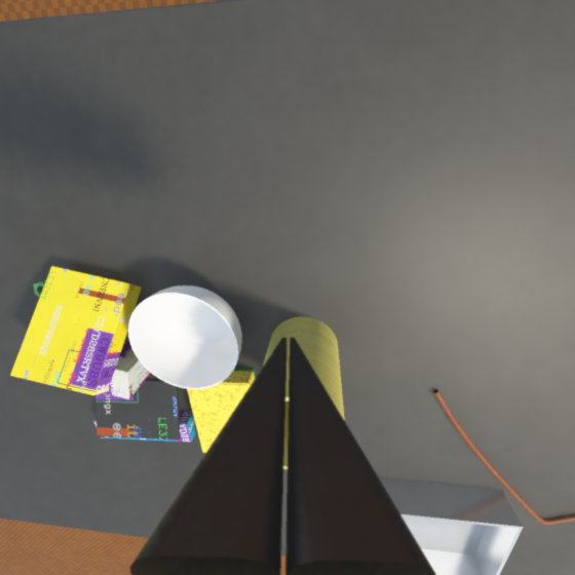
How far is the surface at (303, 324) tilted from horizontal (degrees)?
90 degrees
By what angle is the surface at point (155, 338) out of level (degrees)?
66 degrees
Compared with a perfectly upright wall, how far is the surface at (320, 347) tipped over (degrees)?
0 degrees
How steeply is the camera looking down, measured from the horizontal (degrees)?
66 degrees
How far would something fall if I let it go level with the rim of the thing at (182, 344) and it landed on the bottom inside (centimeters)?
5 cm
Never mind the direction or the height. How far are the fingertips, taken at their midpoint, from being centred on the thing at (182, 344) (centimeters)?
14 cm
